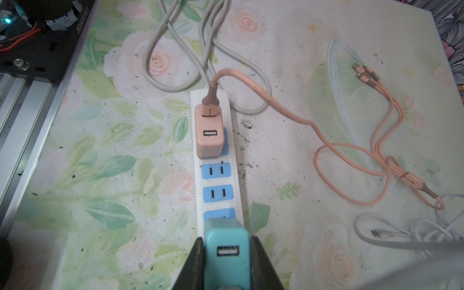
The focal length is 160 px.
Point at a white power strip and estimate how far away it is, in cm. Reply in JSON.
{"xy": [218, 198], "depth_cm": 18.0}
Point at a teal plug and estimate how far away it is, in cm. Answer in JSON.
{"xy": [226, 272], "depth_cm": 8.1}
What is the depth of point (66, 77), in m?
0.216
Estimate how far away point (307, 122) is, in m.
0.256
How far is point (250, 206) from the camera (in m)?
0.212
